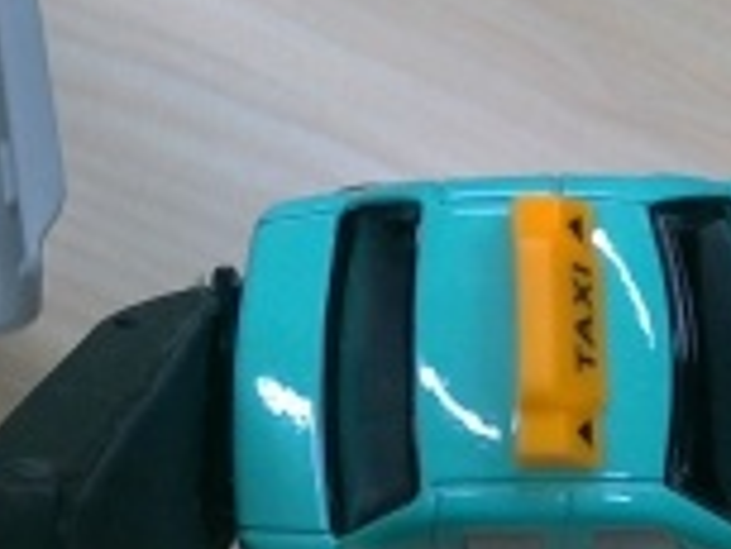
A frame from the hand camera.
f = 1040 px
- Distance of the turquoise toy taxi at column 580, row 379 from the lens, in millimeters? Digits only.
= 78
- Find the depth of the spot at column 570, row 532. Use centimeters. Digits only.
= 8
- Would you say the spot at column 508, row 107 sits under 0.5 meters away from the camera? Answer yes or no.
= Yes.
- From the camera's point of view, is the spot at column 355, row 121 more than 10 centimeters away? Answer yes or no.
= Yes.
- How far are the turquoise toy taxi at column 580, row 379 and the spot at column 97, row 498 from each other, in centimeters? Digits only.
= 4
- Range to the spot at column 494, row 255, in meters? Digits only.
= 0.08
